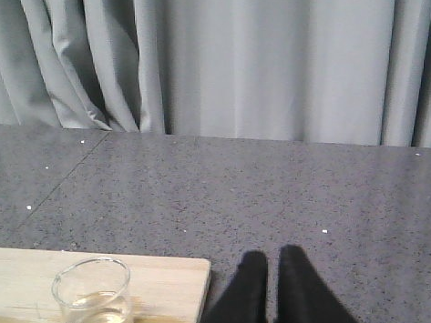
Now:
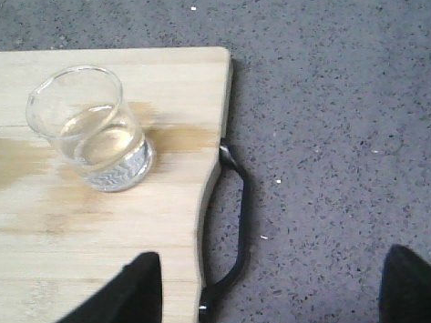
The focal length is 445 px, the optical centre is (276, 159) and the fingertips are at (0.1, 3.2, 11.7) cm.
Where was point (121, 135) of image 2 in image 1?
[112, 318]
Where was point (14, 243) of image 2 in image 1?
out of view
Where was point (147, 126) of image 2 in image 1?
[134, 316]
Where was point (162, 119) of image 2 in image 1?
[148, 311]
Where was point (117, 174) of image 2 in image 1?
out of view
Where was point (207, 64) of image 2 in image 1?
[191, 270]
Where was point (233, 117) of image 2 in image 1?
[205, 316]
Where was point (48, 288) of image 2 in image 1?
out of view
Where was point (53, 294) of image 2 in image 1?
out of view
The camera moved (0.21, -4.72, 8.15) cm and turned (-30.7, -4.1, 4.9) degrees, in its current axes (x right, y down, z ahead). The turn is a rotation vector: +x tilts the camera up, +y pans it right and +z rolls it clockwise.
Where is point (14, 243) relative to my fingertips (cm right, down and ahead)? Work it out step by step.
Match in image 1: out of view, so can't triangulate
Depth by eye ≈ 25.8 cm
Right of the camera ≈ -15.0 cm
Down from the camera ≈ 4.8 cm
From the fingertips = (right, down, depth) - fingertips = (-15.0, 4.8, 25.8) - (0.1, 3.2, 11.7) = (-15.1, 1.6, 14.1) cm
Between the fingers? no
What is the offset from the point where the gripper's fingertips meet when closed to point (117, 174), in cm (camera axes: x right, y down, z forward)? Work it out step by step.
Match in image 1: out of view, so can't triangulate
Depth by eye ≈ 25.6 cm
Right of the camera = (x - centre x) * depth / focal length = (117 - 276) * 25.6 / 445 = -9.1 cm
Down from the camera = (y - centre y) * depth / focal length = (174 - 159) * 25.6 / 445 = 0.9 cm
From the fingertips = (right, down, depth) - fingertips = (-9.1, 0.9, 25.6) - (0.1, 3.2, 11.7) = (-9.2, -2.3, 13.9) cm
Between the fingers? no
